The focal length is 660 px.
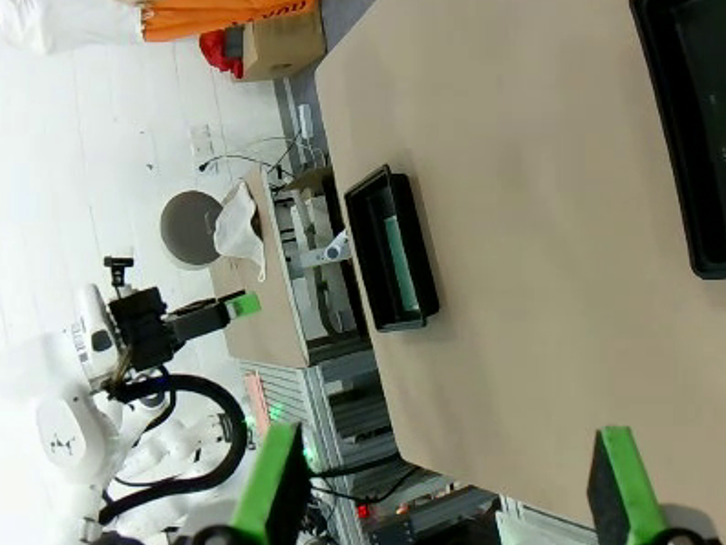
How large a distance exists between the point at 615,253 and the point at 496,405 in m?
0.261

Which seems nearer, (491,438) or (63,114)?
(491,438)

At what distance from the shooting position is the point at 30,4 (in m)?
1.863

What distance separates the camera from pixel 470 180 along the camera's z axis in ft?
2.076

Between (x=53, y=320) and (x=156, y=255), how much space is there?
636 mm

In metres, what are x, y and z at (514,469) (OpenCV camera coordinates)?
(0.159, 0.212, 0.668)

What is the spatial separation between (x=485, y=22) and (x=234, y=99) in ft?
10.599

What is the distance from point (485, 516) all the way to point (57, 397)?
6.556 feet

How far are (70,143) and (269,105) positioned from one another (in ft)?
3.775

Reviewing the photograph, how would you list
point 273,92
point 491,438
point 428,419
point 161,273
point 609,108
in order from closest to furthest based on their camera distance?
point 609,108 < point 491,438 < point 428,419 < point 161,273 < point 273,92

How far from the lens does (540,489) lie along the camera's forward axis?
2.065 ft

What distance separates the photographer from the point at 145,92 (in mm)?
3376

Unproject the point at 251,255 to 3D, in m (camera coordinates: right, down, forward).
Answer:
(-0.334, -0.051, 1.937)

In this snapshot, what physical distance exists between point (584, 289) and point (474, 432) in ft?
0.918

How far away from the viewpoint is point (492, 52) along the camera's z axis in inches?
22.02

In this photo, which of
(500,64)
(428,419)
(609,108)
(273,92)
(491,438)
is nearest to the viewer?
(609,108)

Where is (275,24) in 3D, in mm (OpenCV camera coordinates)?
(-446, -1195, 3017)

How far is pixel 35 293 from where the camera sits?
3000mm

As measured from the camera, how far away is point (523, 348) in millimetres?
609

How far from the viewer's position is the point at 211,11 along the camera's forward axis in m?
2.098

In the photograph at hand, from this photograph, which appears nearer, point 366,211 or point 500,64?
point 500,64

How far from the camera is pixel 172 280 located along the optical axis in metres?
3.320

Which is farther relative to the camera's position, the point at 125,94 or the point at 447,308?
the point at 125,94
